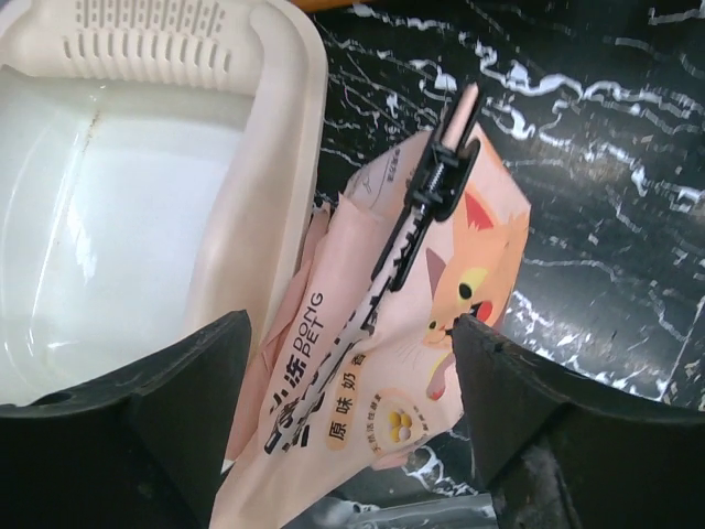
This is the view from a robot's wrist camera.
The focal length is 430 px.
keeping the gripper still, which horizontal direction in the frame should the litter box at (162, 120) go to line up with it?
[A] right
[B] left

A

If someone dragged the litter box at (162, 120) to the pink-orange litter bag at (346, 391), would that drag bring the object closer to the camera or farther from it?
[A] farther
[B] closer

B

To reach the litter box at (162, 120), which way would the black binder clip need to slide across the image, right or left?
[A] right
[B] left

B

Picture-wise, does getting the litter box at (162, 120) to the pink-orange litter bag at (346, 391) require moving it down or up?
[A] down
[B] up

A

